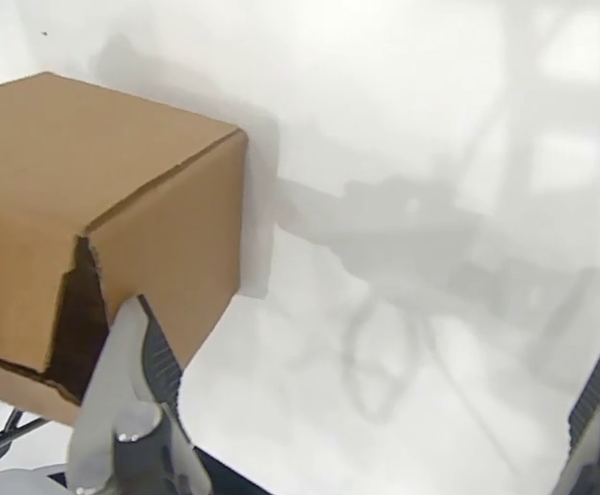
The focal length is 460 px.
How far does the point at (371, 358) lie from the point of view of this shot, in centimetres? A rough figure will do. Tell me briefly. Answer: The point at (371, 358) has a depth from the camera of 18 centimetres.
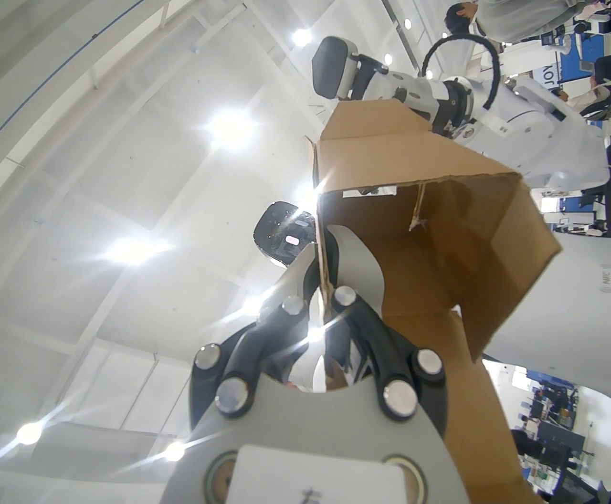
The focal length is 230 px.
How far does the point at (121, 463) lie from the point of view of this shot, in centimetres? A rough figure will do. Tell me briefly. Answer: The point at (121, 463) has a depth from the camera of 356 centimetres.
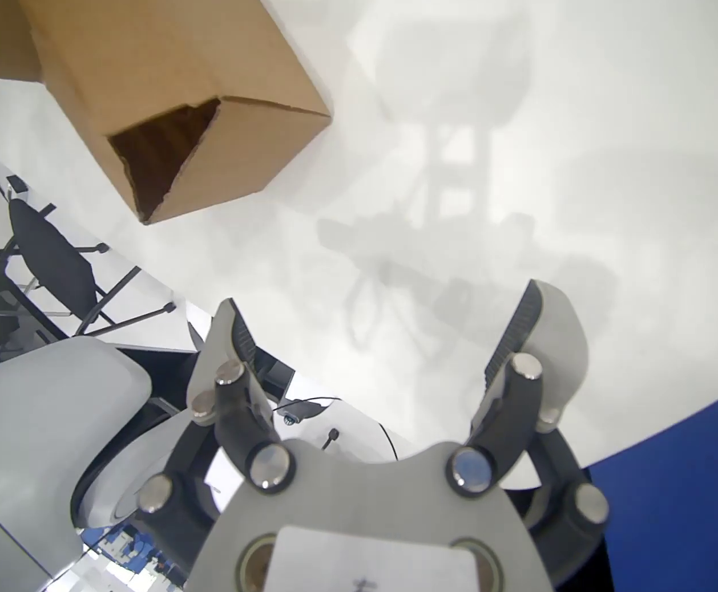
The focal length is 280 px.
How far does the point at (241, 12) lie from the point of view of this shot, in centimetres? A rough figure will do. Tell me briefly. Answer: The point at (241, 12) has a depth from the camera of 11 centimetres.
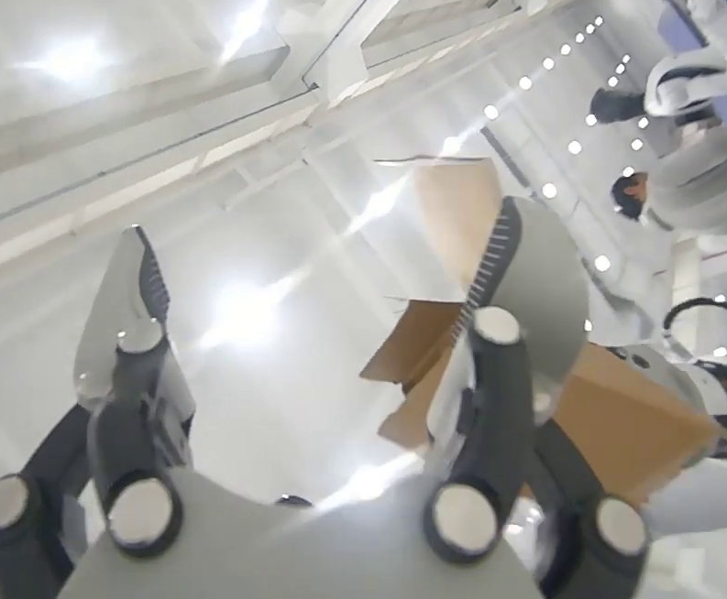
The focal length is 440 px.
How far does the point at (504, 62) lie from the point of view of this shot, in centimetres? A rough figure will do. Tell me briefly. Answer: The point at (504, 62) has a depth from the camera of 671 centimetres.
